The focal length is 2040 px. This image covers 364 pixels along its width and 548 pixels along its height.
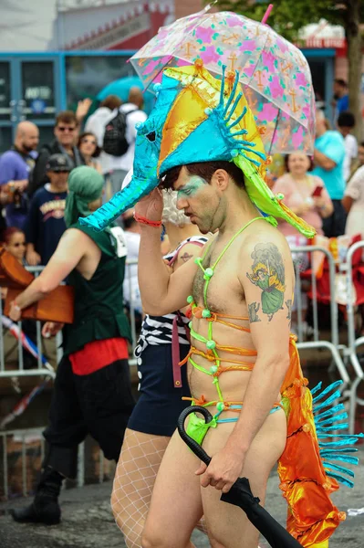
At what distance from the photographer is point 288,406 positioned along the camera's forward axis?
753 centimetres

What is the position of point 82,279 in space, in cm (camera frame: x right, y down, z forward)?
(-54, 3, 1102)

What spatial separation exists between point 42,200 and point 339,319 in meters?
3.72

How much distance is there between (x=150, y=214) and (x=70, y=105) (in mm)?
26951

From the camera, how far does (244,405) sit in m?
6.82

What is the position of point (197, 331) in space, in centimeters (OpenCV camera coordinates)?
(6, 21, 743)

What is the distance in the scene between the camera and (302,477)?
7.58 meters

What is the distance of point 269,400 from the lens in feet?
22.4

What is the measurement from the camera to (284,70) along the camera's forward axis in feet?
30.0

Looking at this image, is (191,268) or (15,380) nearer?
(191,268)

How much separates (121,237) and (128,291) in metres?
8.00

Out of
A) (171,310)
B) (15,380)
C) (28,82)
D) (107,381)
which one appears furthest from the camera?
(28,82)

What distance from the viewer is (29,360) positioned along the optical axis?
19.0 meters

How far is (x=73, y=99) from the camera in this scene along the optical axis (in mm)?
34745

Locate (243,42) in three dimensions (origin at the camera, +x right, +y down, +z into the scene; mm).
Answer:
(274, -1037, 9171)

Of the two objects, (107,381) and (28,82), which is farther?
(28,82)

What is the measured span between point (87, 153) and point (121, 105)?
3144mm

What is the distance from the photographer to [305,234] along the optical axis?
7452mm

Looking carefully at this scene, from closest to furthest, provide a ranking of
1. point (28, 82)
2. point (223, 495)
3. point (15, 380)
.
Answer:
point (223, 495) → point (15, 380) → point (28, 82)

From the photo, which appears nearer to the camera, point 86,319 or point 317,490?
point 317,490

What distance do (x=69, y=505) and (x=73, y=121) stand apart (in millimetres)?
10213

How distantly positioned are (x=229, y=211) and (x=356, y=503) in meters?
4.51

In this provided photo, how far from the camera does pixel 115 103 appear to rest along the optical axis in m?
25.9
